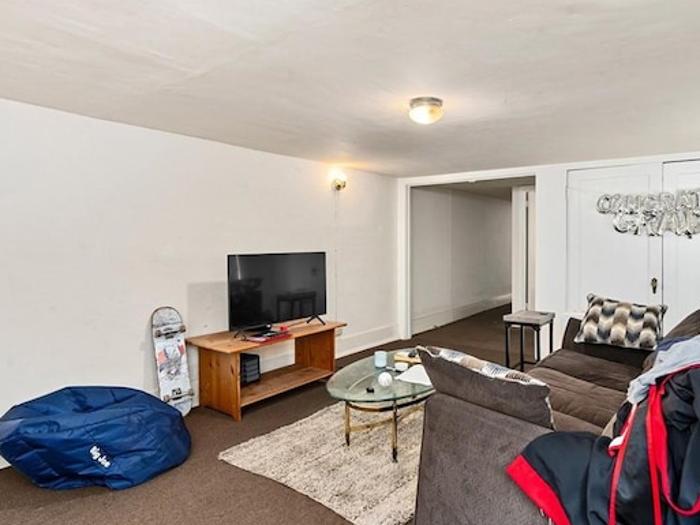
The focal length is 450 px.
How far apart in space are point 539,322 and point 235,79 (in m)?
3.26

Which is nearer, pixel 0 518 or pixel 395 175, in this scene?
pixel 0 518

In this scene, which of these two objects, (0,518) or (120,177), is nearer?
(0,518)

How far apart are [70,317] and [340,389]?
189 cm

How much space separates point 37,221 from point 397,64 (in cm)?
249

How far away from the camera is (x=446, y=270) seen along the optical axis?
7.11 m

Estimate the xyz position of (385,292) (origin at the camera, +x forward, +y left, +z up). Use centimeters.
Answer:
(588, -48, -39)

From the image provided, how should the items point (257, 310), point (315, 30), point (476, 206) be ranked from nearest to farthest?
point (315, 30)
point (257, 310)
point (476, 206)

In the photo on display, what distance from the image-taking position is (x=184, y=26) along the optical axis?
178 centimetres

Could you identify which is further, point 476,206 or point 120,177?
point 476,206

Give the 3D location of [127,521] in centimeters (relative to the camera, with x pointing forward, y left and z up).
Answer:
(231, 110, -128)

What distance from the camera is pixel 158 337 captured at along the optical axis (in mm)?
3528

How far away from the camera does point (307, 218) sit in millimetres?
4800

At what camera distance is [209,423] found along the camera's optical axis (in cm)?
348

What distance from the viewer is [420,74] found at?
221 centimetres

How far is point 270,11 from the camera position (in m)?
1.63

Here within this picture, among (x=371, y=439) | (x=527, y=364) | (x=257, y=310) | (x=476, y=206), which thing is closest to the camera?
(x=371, y=439)

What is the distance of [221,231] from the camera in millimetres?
4032

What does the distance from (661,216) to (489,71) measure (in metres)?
3.07

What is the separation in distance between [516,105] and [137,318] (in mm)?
3086

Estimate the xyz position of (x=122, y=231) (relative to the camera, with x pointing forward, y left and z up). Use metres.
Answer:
(3.39, 1.66, 0.23)

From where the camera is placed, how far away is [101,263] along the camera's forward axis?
10.8ft

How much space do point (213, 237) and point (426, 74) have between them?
97.4 inches
